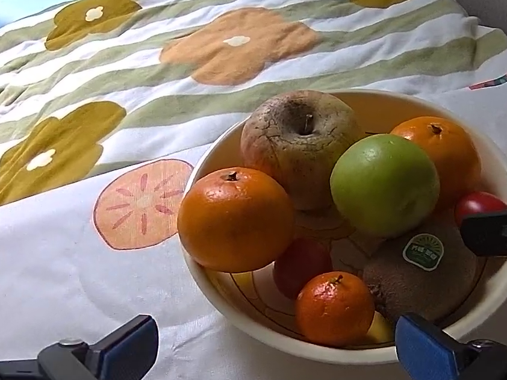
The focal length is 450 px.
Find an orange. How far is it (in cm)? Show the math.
Position in the image: (235, 216)
Opposite edges: (177, 219), (294, 219)
Size in pixels = 294 - 177 = 117 px
Actual size ≈ 5.7 cm
Distance = focal length × actual size / size in pixels = 450 × 5.7 / 117 = 21.9 cm
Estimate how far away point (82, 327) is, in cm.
25.0
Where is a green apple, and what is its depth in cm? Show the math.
Position in the image: (382, 180)
Opposite edges: (349, 221), (422, 148)
Size in pixels = √((422 - 349)² + (221 - 148)²) = 103 px
Actual size ≈ 5.0 cm
Distance = focal length × actual size / size in pixels = 450 × 5.0 / 103 = 21.8 cm
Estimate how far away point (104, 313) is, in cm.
25.5
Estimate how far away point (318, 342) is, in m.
0.199
